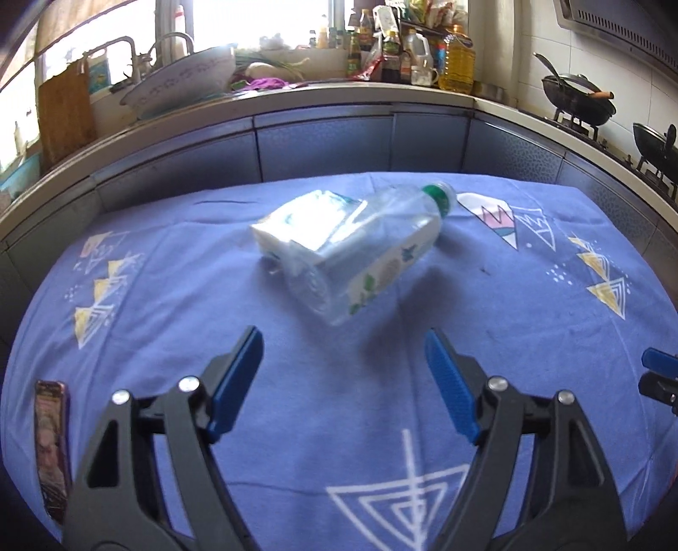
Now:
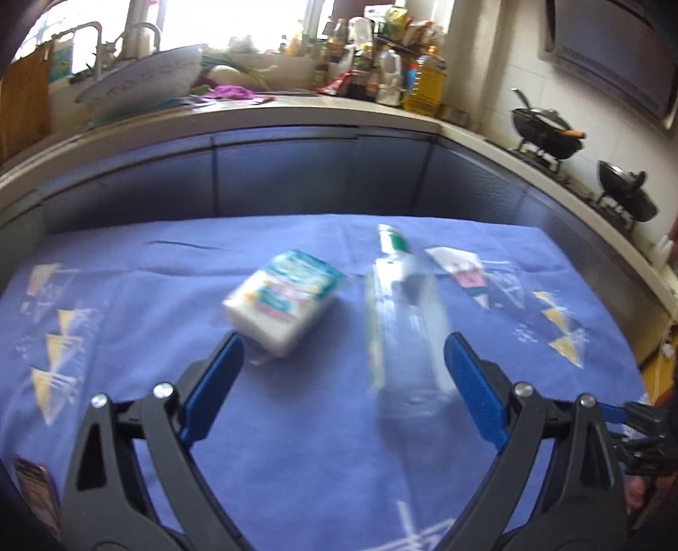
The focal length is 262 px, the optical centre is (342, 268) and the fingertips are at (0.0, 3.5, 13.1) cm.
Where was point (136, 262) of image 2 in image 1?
[182, 216]
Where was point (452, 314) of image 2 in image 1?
[477, 250]
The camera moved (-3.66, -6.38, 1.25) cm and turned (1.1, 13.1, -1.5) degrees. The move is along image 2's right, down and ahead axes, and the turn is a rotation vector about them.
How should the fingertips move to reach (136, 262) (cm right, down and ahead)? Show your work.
Match in image 1: (182, 216)
Lens distortion: too large to triangulate
Estimated depth ≈ 23.8 cm
Right of the camera ≈ -24.3 cm
Down from the camera ≈ -0.7 cm
From the fingertips = (right, down, depth) − fingertips = (-24.3, -0.7, 23.8) − (0.0, 3.5, 13.1) = (-24.3, -4.2, 10.7) cm
Is that point where the fingertips would close? no
